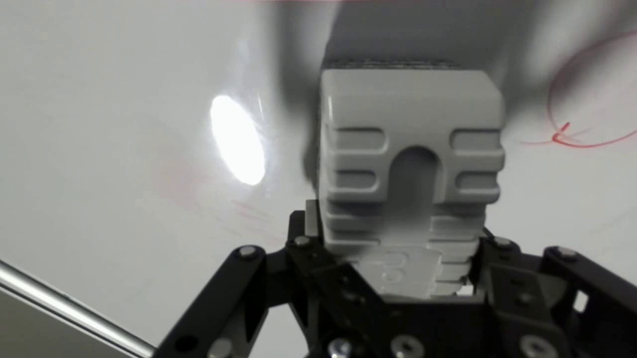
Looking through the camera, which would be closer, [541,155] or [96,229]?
[541,155]

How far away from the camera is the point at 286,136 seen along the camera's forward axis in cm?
16.5

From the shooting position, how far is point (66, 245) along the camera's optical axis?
0.727ft

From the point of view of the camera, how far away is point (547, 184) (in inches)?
6.88

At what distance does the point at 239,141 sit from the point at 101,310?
0.209 meters

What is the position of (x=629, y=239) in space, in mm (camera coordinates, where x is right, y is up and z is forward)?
(182, -35, 196)

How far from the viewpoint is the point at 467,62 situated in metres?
0.139

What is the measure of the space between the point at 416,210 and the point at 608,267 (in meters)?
0.180

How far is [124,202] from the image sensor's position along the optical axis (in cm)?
19.5

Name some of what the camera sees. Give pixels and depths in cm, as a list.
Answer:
- grey eraser [412,110]: 10.5 cm

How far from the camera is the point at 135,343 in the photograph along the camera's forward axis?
0.303 m

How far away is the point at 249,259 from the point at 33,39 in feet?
0.424

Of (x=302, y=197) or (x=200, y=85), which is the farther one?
(x=302, y=197)

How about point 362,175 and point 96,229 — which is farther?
point 96,229

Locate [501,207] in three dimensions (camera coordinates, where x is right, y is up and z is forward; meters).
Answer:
(0.102, -0.015, 0.184)

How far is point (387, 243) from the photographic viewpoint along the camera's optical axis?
0.407ft

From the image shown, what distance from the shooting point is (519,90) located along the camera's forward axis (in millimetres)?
144

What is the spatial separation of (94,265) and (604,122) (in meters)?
0.305
